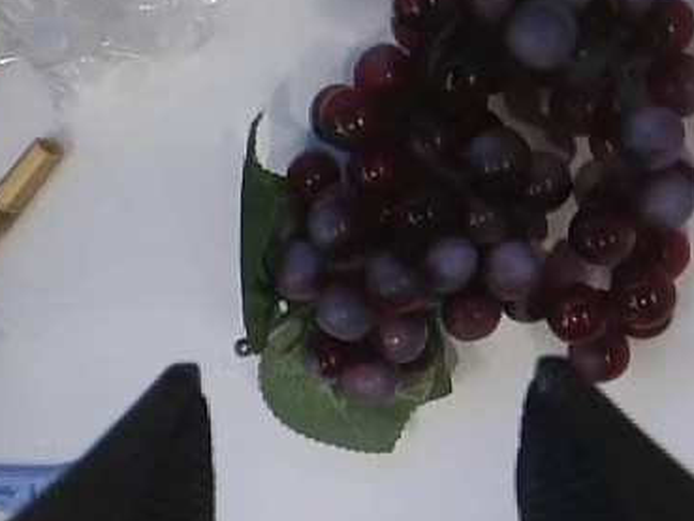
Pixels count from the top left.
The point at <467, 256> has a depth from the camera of 10.8 in.
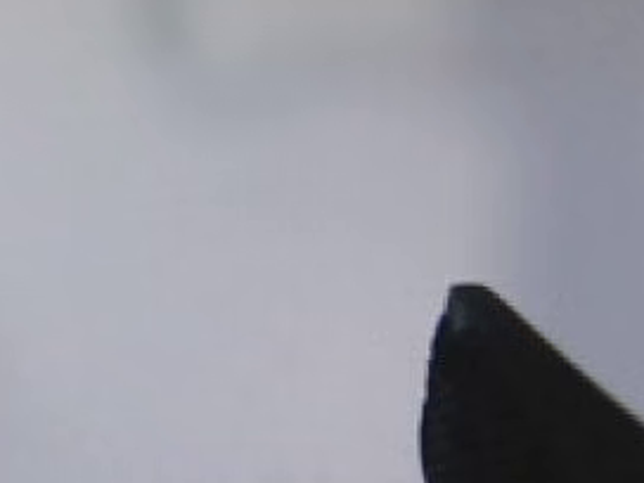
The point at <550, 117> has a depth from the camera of 13.2 in.
